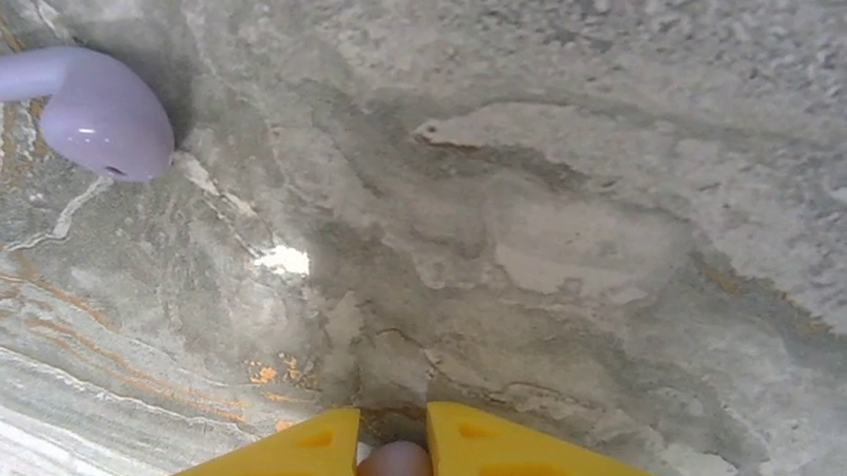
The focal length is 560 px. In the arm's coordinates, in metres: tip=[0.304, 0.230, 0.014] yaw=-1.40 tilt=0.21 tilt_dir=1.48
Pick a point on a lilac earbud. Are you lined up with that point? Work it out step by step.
Lilac earbud: pixel (105, 122)
Spot straight below the gripper: (395, 431)
Offset right in the picture: about -0.034 m
Offset up in the picture: about 0.054 m
Picture right, in the arm's axes = (cos(yaw), sin(yaw)) = (cos(-1.40), sin(-1.40)) = (0.170, -0.985)
Picture up, in the arm's axes = (-sin(yaw), cos(yaw)) = (0.985, 0.170)
Move = offset right * picture right + offset up * picture up = -0.034 * (0.170, -0.985) + 0.054 * (0.985, 0.170) = (0.047, 0.043) m
Goal = tip + move = (0.304, 0.230) + (0.047, 0.043) = (0.351, 0.273) m
Length of the move = sqrt(0.047^2 + 0.043^2) = 0.064 m
Lined up (within 0.02 m)? 0.064 >= 0.02, so no
